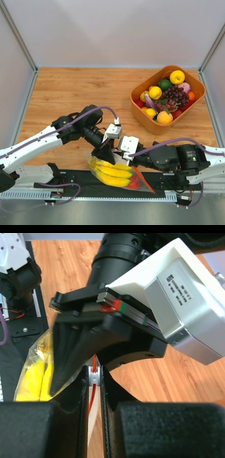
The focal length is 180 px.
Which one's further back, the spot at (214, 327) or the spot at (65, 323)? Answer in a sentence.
Checking the spot at (214, 327) against the spot at (65, 323), the farther from the camera turns out to be the spot at (65, 323).
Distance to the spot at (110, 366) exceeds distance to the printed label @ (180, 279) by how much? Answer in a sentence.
Relative to the printed label @ (180, 279), the spot at (110, 366) is further back by 0.082 m.
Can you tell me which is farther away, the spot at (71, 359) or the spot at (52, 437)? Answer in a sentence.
Of the pair the spot at (71, 359) and the spot at (52, 437), the one farther out is the spot at (71, 359).
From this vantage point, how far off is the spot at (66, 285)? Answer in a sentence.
The spot at (66, 285) has a depth from the camera of 0.543 m.
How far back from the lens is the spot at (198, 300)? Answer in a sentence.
The spot at (198, 300) sits 0.079 m from the camera.
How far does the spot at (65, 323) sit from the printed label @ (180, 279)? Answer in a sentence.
The segment joining the printed label @ (180, 279) and the spot at (65, 323) has a length of 0.107 m.
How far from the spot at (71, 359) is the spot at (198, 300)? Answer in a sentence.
distance from the spot at (198, 300) to the spot at (71, 359) is roughly 0.109 m
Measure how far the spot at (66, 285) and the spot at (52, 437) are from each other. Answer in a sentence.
The distance from the spot at (66, 285) to the spot at (52, 437) is 0.564 m.
